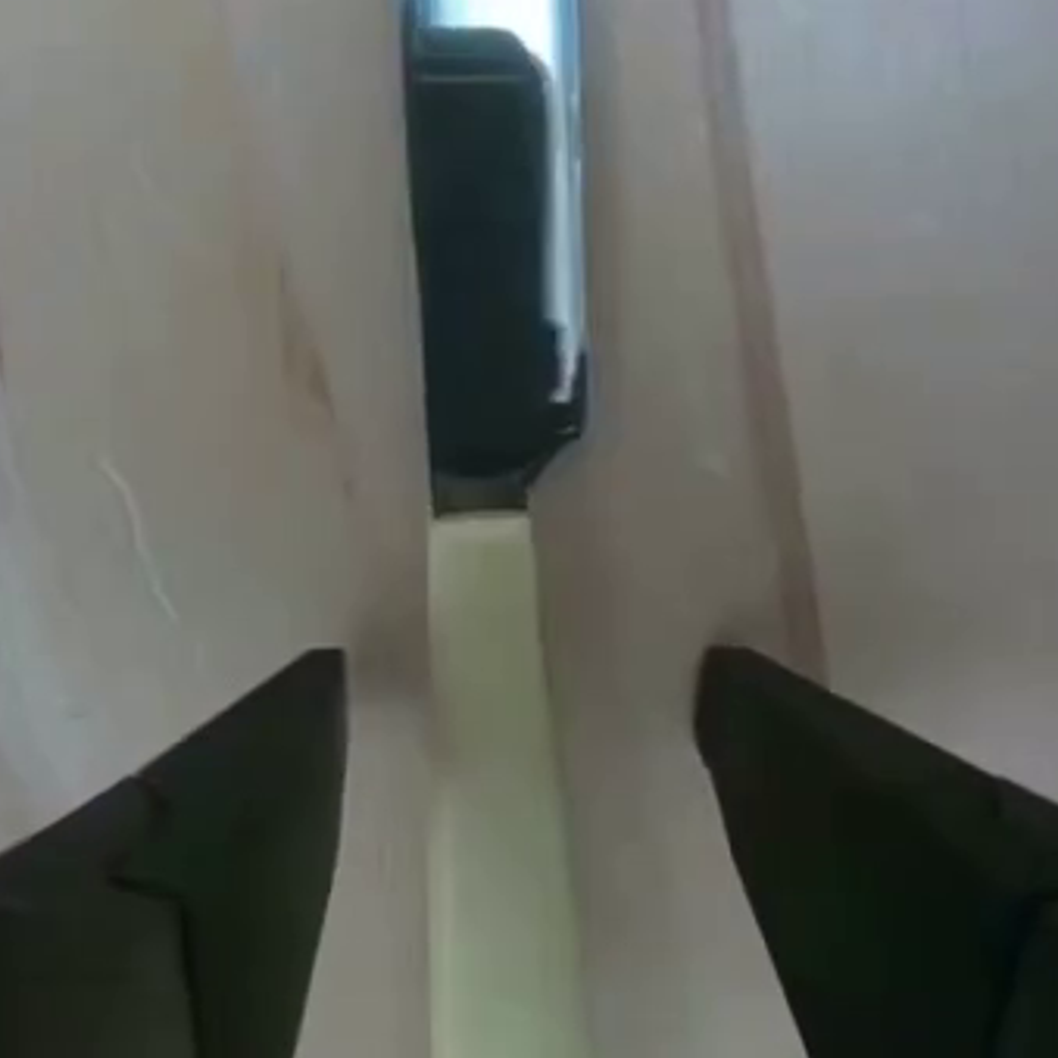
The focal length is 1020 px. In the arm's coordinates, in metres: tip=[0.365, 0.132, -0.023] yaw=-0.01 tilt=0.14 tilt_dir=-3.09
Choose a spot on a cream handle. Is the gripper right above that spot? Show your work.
Cream handle: pixel (504, 909)
Going straight down, the gripper lands at: (537, 684)
Gap right in the image ≈ -0.002 m
Gap up in the image ≈ -0.016 m
Image right, in the arm's axes = (cos(yaw), sin(yaw)) = (cos(-0.01), sin(-0.01)) = (1.000, -0.010)
Image up, in the arm's axes = (-sin(yaw), cos(yaw)) = (0.010, 1.000)
Move = gap right * image right + gap up * image up = -0.002 * (1.000, -0.010) + (-0.016) * (0.010, 1.000) = (-0.002, -0.016) m
New position = tip + move = (0.365, 0.132) + (-0.002, -0.016) = (0.363, 0.116) m
Length of the move = sqrt((-0.002)^2 + (-0.016)^2) = 0.016 m
Lined up (within 0.02 m)? 0.016 < 0.02, so yes
